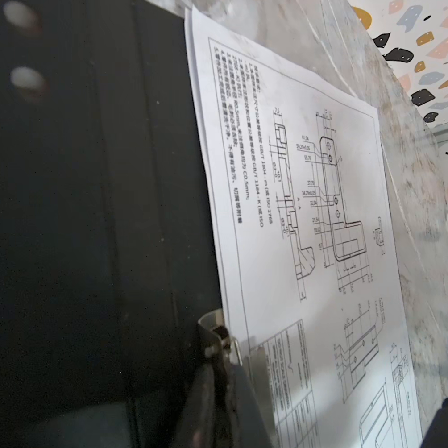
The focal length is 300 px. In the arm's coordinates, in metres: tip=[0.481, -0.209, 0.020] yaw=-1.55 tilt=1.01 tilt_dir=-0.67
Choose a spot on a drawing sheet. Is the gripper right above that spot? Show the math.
Drawing sheet: at (289, 136)
Where the gripper would land: (210, 385)
Offset right in the image ≈ 0.054 m
Offset up in the image ≈ 0.101 m
Image right, in the arm's axes = (cos(yaw), sin(yaw)) = (cos(-1.55), sin(-1.55)) = (0.021, -1.000)
Image up, in the arm's axes = (-sin(yaw), cos(yaw)) = (1.000, 0.021)
Move = offset right × image right + offset up × image up = 0.054 × (0.021, -1.000) + 0.101 × (1.000, 0.021) = (0.102, -0.052) m
Goal = tip + move = (0.481, -0.209) + (0.102, -0.052) = (0.583, -0.261) m
Distance to move = √(0.102² + (-0.052)²) = 0.114 m
Lined up (within 0.02 m)? 0.114 ≥ 0.02, so no
